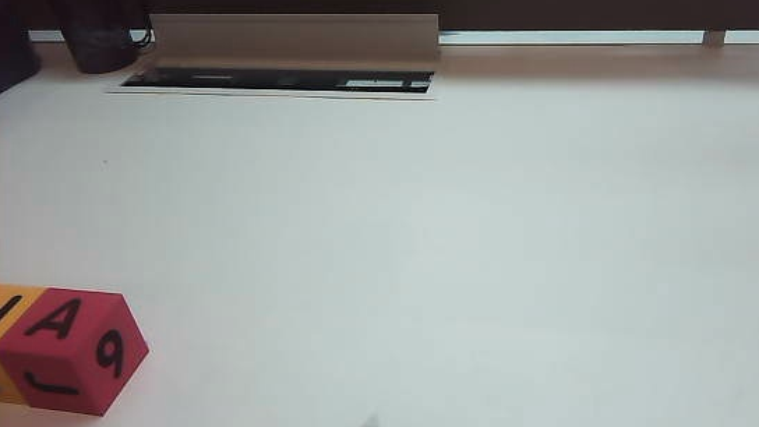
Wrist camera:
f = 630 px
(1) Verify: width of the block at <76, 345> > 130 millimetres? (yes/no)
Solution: No.
